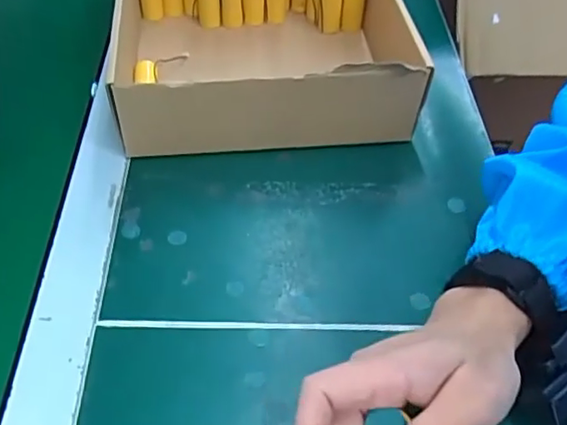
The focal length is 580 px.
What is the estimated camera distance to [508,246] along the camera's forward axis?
34.2cm

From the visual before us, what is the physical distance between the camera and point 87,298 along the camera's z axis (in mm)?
378

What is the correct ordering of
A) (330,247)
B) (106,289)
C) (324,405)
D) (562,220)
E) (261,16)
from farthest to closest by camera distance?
1. (261,16)
2. (330,247)
3. (106,289)
4. (562,220)
5. (324,405)

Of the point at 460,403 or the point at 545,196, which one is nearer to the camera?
the point at 460,403

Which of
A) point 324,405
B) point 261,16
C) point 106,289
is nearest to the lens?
point 324,405

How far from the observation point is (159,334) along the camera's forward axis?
0.369 meters

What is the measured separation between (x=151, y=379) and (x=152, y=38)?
1.193ft

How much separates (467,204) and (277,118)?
157 mm

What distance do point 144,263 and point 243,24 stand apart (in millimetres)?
302

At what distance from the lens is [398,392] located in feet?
0.871

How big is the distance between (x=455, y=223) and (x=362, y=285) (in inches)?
3.57

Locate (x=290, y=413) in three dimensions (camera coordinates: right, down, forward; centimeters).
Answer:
(0.3, 11.7, 34.1)

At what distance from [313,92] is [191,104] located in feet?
0.296

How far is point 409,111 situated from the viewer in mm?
460

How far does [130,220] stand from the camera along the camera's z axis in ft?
1.385

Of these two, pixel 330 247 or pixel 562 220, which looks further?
pixel 330 247

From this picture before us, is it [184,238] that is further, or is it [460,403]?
[184,238]

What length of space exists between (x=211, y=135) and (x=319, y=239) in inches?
4.68

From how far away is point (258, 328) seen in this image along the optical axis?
0.374m

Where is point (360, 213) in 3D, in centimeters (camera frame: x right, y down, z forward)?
(5.7, 0.1, 44.0)

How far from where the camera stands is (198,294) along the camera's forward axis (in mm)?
388

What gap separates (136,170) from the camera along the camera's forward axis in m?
0.458

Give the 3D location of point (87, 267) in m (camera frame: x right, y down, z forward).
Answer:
(-0.135, 0.038, 0.394)
